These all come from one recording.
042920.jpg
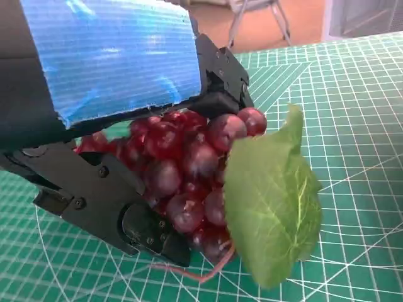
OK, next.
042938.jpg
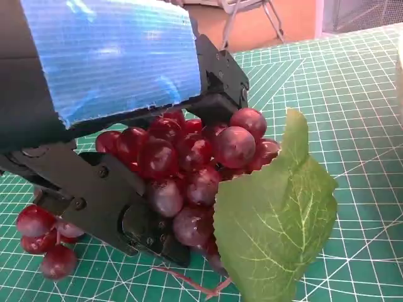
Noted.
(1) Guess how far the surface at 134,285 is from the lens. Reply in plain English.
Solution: Looking through the camera, the surface at 134,285 is about 131 mm away.
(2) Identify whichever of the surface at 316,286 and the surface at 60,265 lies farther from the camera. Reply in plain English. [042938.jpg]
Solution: Comparing the surface at 316,286 with the surface at 60,265, the object at greater depth is the surface at 60,265.
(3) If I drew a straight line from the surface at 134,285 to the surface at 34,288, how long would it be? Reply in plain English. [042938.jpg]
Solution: The direct distance between the surface at 134,285 and the surface at 34,288 works out to 66 mm.
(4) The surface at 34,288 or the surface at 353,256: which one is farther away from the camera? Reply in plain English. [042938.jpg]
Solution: Of the surface at 34,288 and the surface at 353,256, the one farther from the camera is the surface at 34,288.
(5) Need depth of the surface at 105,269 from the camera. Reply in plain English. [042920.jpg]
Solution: The range from the camera to the surface at 105,269 is 141 mm.
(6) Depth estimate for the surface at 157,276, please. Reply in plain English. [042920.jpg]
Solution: The depth of the surface at 157,276 is 131 mm.
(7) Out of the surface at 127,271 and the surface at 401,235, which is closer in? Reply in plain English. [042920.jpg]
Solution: Of the two, the surface at 127,271 and the surface at 401,235, the one nearest the camera is the surface at 401,235.
